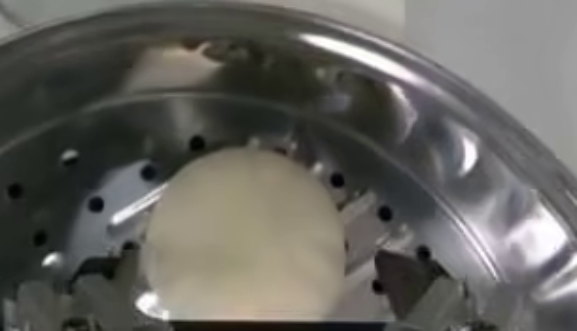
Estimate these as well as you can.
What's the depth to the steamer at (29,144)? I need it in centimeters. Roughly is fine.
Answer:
Depth: 25 cm.
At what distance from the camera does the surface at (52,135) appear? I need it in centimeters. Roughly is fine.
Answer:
Maybe 25 cm.
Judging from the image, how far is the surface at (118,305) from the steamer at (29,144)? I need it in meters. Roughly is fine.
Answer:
Close to 0.11 m.
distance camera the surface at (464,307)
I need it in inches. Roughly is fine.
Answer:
Roughly 7 in from the viewpoint.
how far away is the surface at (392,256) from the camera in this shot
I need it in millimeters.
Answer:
271 mm, roughly.
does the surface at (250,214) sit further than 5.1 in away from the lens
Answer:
Yes.
